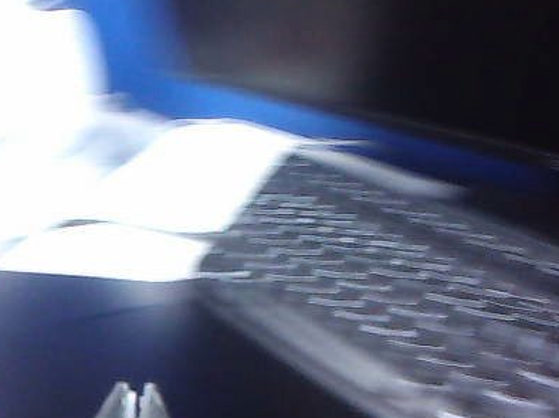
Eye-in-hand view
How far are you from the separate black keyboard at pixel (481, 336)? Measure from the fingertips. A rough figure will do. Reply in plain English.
The distance separating the separate black keyboard at pixel (481, 336) from the fingertips is 0.35 metres.
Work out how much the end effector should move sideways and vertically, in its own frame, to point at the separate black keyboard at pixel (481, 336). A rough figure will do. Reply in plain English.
The sideways and vertical offset from the gripper's axis to the separate black keyboard at pixel (481, 336) is 0.17 metres right and 0.22 metres down.
